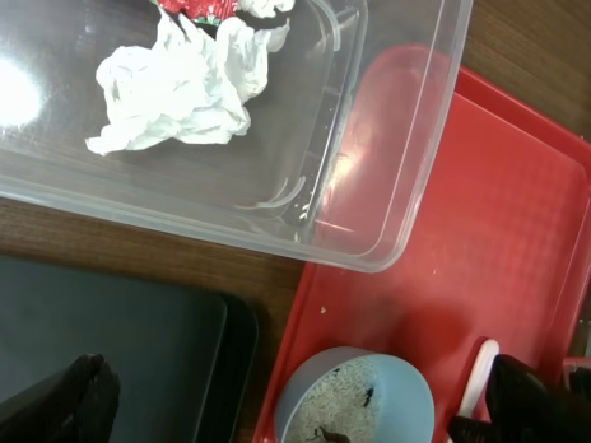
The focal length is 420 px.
[request] By how much should the gripper move forward to bring its tips level with the white tissue in cm?
[reply] Looking down the gripper's axis, the fingertips are behind the white tissue by 15.4 cm.
[request] By how much should the gripper move forward to bring its tips level with the bowl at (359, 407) in cm?
[reply] Looking down the gripper's axis, the fingertips are behind the bowl by 15.6 cm.
[request] Looking at the wrist feed, should the fingers be moved up or down to point at the white tissue?
[reply] The gripper, to aim squarely at the white tissue, must move in the image up.
[request] What is the two-direction offset between the gripper axis and the bowl in cm?
[reply] The sideways and vertical offset from the gripper's axis to the bowl is 4.4 cm right and 19.2 cm down.
[request] How should I move, left or right, to get my gripper in line with the white tissue?
[reply] In this image, the white tissue sits on the gripper's left.
